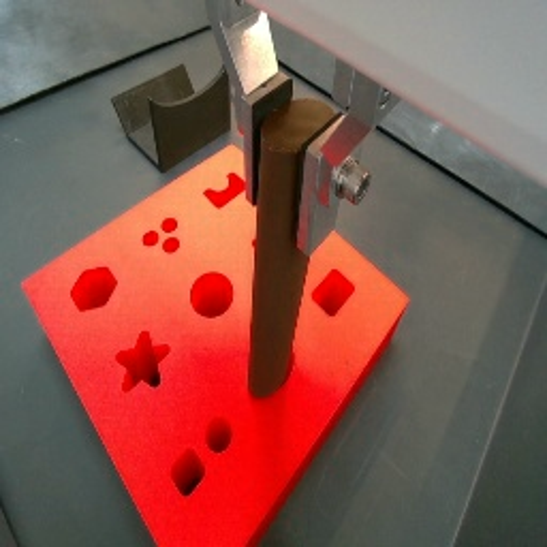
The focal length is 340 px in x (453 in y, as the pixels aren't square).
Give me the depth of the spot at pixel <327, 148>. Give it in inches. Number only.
4.5
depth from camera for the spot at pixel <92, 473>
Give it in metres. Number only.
0.249
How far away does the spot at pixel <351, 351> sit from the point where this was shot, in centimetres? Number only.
25.8
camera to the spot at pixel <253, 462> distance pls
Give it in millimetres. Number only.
213
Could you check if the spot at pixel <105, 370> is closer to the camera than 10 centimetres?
No.
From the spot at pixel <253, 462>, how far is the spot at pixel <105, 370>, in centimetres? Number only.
11.5
